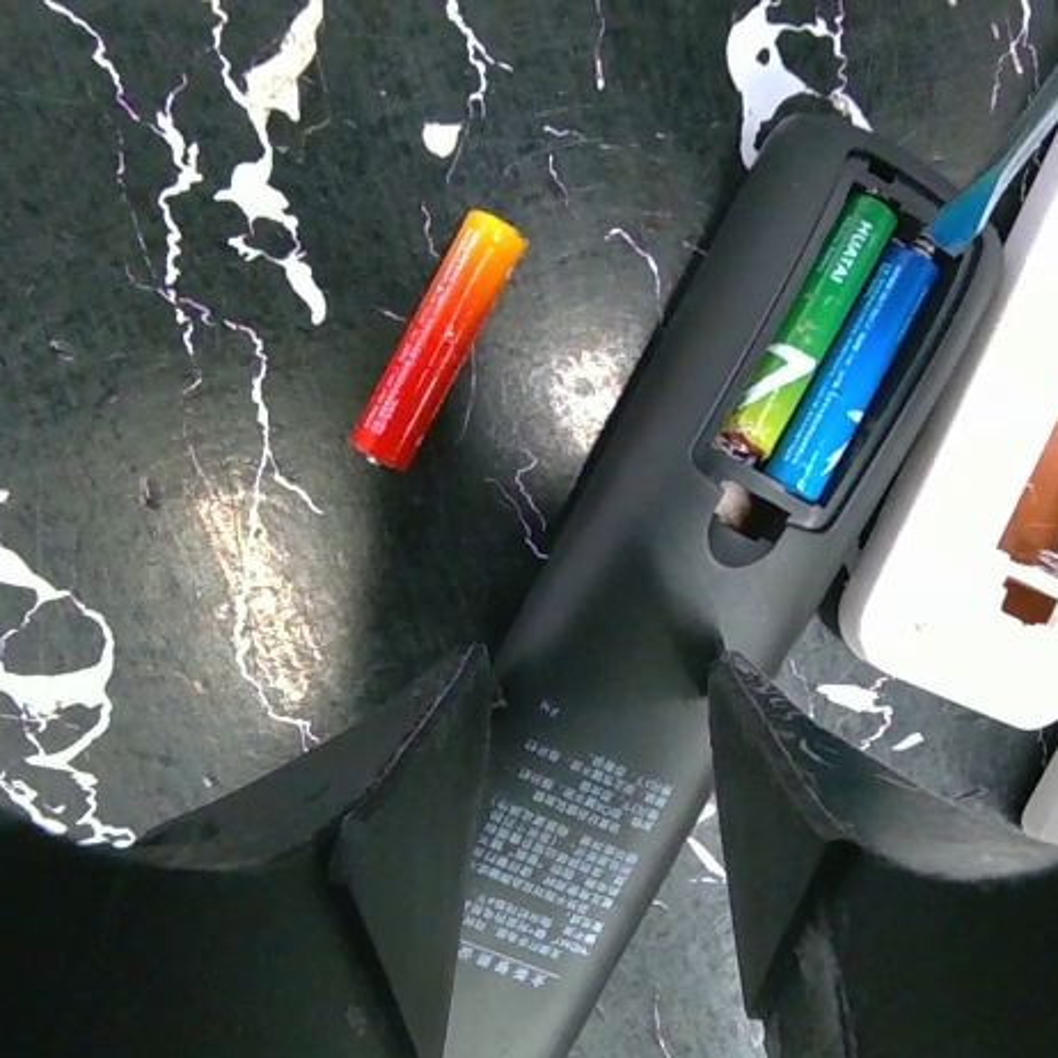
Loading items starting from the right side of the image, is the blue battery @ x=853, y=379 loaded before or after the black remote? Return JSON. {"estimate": "before"}
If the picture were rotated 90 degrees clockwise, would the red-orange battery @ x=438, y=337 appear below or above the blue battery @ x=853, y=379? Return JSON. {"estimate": "above"}
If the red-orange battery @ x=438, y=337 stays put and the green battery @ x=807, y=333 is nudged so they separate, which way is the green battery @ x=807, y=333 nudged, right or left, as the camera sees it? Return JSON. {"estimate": "right"}
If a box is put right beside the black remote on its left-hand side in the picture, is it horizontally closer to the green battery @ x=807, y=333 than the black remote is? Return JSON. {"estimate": "no"}
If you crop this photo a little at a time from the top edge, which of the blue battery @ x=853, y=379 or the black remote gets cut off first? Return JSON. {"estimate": "the blue battery"}
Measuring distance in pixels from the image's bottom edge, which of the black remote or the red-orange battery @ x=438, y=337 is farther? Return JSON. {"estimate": "the red-orange battery"}
